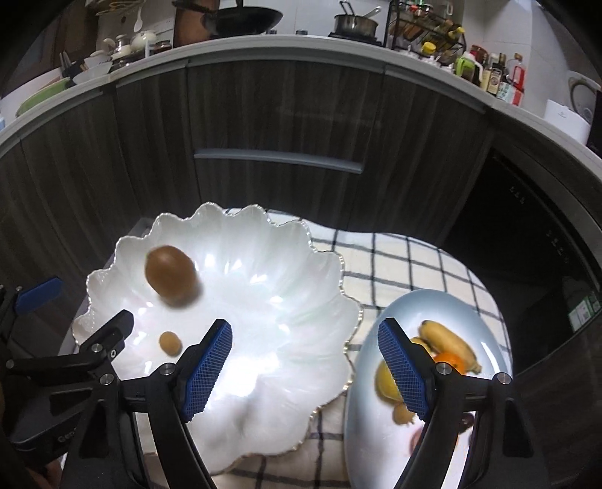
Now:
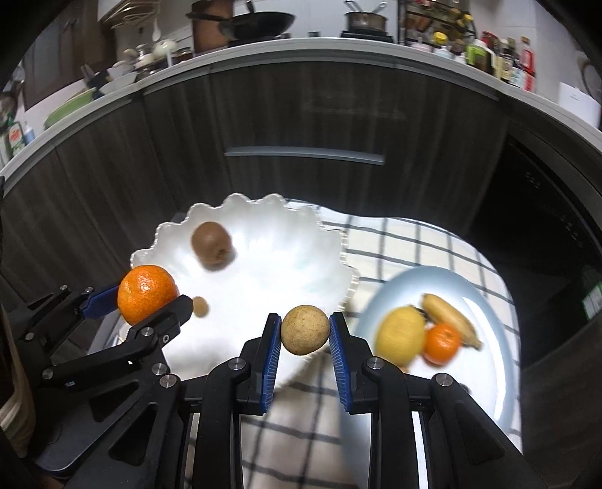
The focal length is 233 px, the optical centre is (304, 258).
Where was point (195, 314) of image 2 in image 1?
[165, 351]
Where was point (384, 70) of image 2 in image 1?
[372, 75]
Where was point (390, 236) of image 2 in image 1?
[381, 255]
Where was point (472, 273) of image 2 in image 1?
[465, 293]
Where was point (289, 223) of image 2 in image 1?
[272, 240]
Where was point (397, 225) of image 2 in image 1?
[387, 242]
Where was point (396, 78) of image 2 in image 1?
[383, 84]
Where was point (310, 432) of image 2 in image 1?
[314, 480]
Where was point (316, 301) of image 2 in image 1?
[312, 336]
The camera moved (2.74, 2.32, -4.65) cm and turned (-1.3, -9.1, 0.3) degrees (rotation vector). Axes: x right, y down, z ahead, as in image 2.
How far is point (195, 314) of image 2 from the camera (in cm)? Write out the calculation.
Same point in image 1: (165, 351)
Lens distortion: too large to triangulate
Depth ≈ 27.3 cm
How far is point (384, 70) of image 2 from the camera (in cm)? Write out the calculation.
Same point in image 1: (372, 75)
Lens distortion: too large to triangulate
Depth ≈ 47.7 cm
